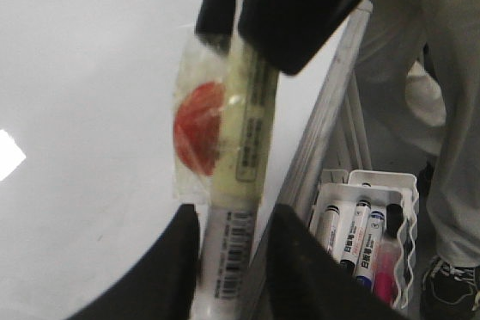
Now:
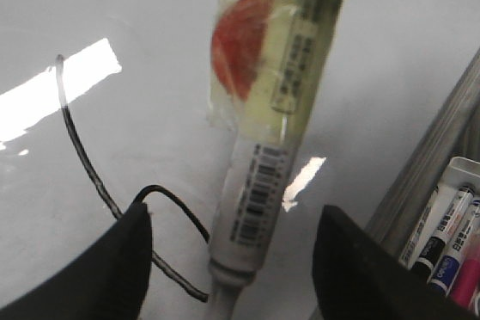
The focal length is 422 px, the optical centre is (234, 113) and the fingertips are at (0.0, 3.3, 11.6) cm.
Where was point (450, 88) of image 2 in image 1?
[307, 117]
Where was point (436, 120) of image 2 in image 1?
[298, 151]
